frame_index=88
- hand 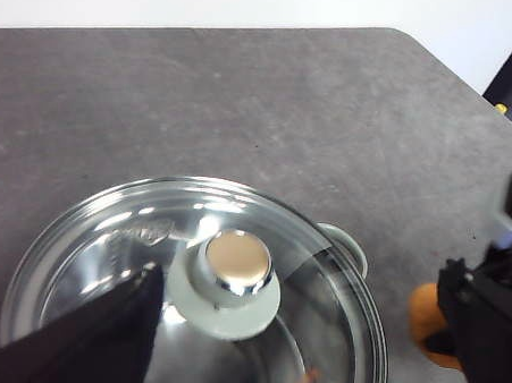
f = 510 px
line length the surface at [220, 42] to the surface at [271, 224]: 20.6 inches
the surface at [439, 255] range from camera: 25.7 inches
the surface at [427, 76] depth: 40.3 inches
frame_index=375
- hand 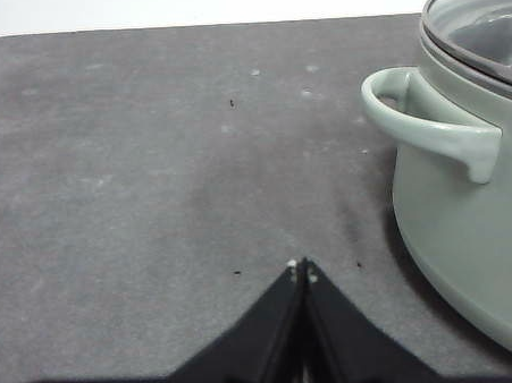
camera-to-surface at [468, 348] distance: 9.9 inches
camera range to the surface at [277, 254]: 12.6 inches
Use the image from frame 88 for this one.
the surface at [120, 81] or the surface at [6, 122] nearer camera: The surface at [6, 122]
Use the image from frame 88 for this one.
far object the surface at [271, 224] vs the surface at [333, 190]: The surface at [333, 190]
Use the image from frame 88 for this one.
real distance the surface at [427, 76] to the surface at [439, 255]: 19.8 inches
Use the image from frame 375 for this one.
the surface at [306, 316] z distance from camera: 4.3 inches
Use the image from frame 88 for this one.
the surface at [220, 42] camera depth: 34.2 inches
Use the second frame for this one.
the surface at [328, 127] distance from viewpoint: 18.0 inches
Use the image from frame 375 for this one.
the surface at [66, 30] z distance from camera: 29.6 inches
